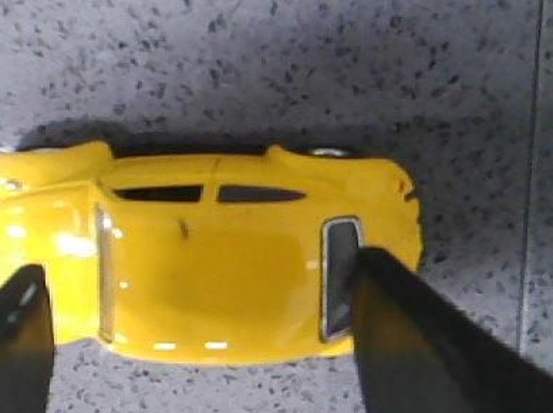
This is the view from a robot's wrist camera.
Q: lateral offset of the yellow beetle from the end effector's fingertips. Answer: It comes to 0.3 cm left.
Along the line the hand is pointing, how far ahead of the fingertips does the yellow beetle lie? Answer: About 2.4 cm, forward only.
